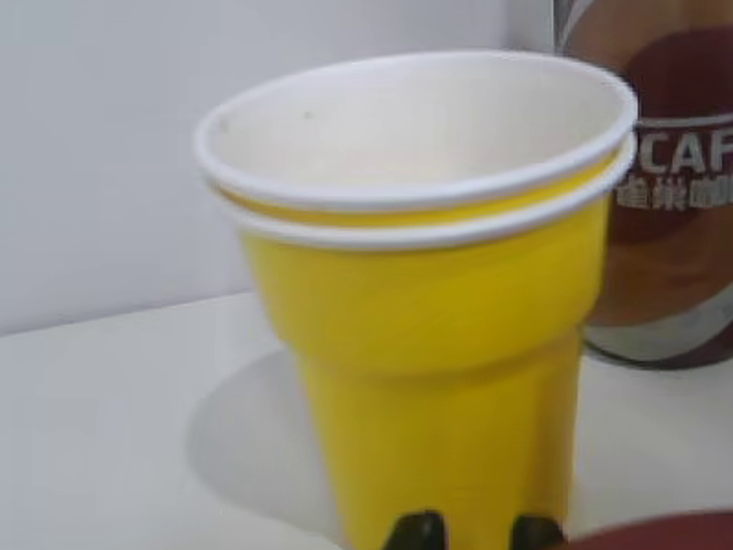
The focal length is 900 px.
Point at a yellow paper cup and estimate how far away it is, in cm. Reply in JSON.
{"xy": [415, 202], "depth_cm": 11.8}
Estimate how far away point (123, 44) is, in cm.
23.9
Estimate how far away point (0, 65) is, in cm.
23.4
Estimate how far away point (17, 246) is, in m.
0.258
